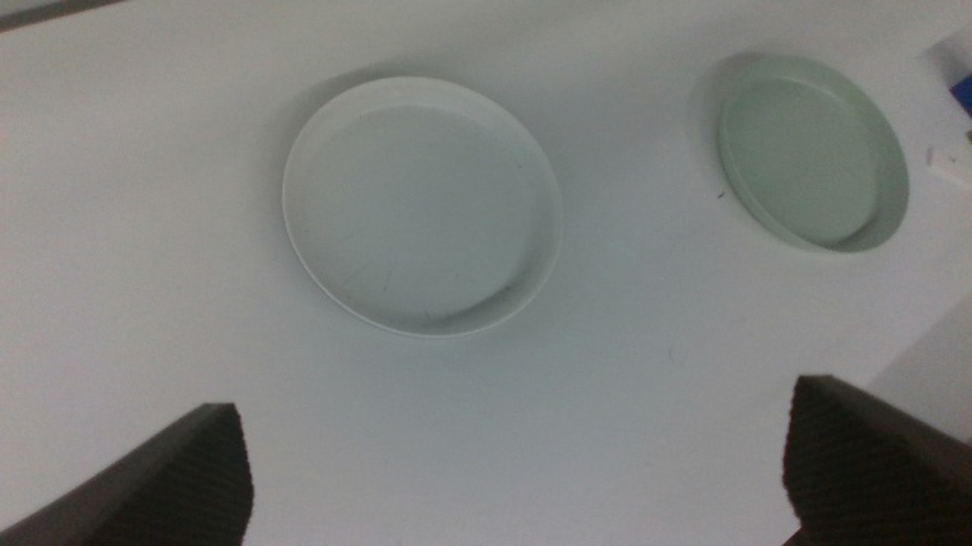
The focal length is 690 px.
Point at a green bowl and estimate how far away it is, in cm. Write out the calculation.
Position in the image: (813, 153)
Edge pixels: (731, 77), (890, 236)
Size in pixels = √((890 - 731)² + (236 - 77)²) = 225 px
Real size ≈ 18.8 cm
Distance from the camera = focal length · real size / size in pixels = 690 · 18.8 / 225 = 57.7 cm
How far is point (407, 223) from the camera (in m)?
0.47
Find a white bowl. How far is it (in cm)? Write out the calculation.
Position in the image: (421, 207)
Edge pixels: (283, 206), (561, 206)
Size in pixels = 561 - 283 = 278 px
Real size ≈ 18.9 cm
Distance from the camera = focal length · real size / size in pixels = 690 · 18.9 / 278 = 46.9 cm
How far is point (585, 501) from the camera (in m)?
0.44
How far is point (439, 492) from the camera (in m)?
0.42
